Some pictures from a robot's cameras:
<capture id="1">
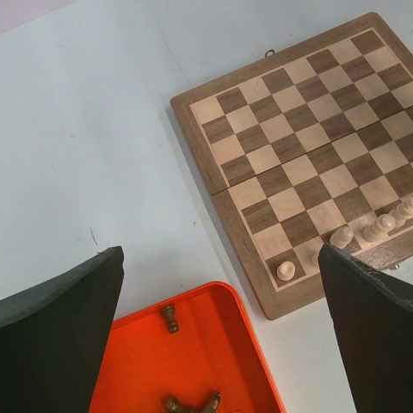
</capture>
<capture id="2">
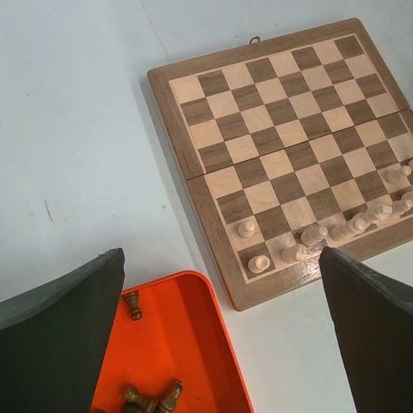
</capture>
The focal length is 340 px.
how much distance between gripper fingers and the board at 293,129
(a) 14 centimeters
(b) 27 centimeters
(b)
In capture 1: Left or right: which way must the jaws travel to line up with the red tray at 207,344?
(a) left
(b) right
(a)
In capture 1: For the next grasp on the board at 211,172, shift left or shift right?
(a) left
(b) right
(a)
